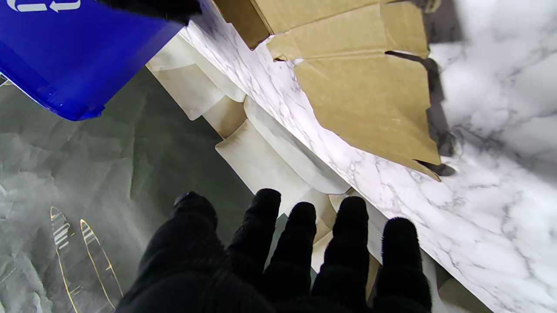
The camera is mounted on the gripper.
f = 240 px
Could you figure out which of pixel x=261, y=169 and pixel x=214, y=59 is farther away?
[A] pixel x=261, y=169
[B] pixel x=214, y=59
[A] pixel x=261, y=169
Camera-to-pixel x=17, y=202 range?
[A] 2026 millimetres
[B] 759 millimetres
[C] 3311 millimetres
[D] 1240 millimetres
[B] 759 millimetres
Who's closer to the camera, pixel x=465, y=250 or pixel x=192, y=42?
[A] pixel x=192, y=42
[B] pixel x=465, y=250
[B] pixel x=465, y=250
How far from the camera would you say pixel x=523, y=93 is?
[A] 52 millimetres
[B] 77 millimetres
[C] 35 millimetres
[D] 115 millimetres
[D] 115 millimetres
